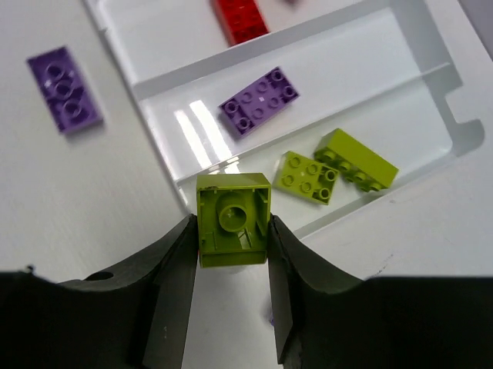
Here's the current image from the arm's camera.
To widen the gap between the yellow-green brick @ (340,150) and the red lego @ (240,17) by nudging only the red lego @ (240,17), which side of the red lego @ (240,17) do you touch, right or left, in the camera's view? Answer in JSON.

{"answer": "right"}

If a grasp were aimed at the exact centre of this view, on which side of the gripper would the purple lego @ (74,111) be, right or left? Answer in JSON.

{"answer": "left"}

To touch the red lego @ (240,17) and then the purple lego @ (74,111), should the gripper travel to the right or left? Answer in JSON.

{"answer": "left"}

